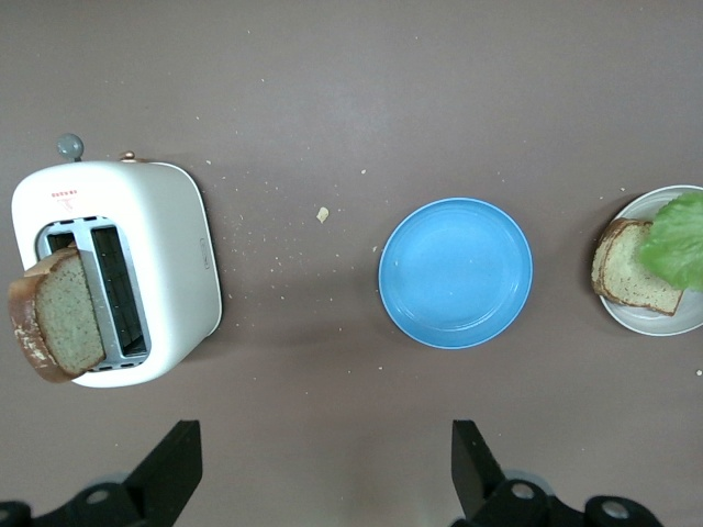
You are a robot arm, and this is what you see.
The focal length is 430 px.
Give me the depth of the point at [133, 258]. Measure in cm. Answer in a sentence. The z-distance from the camera to the point at [133, 258] is 39.7 centimetres.
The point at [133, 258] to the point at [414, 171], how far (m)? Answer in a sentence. Between the point at [133, 258] and the point at [414, 171], the distance is 0.339 metres.
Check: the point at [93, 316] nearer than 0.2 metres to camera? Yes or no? no
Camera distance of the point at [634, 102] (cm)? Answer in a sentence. Seen from the camera, the point at [634, 102] lies at a depth of 52.9 centimetres.
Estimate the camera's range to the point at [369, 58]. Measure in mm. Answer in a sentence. The point at [369, 58] is at a depth of 516 millimetres.
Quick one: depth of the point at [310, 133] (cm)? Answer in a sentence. Looking through the camera, the point at [310, 133] is about 53.2 centimetres away.
